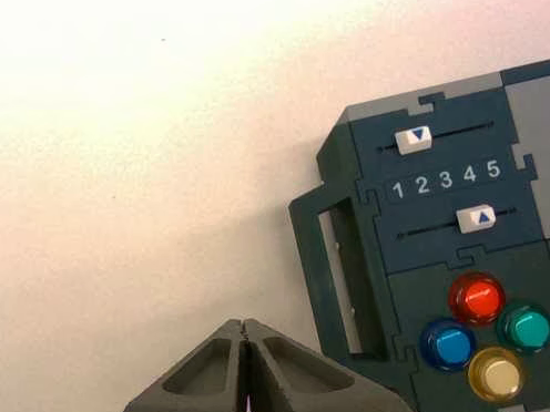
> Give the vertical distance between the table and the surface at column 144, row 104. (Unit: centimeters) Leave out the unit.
0.0
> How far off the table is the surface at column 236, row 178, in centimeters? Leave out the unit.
0.0
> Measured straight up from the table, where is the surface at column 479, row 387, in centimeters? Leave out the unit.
9.0
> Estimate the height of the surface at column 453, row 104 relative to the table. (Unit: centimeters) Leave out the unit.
8.6
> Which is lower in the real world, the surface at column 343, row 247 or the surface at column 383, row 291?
surface at column 343, row 247
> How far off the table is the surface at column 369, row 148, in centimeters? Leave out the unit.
8.7
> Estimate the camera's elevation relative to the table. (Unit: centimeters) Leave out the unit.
38.3
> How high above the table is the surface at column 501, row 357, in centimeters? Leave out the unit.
9.0
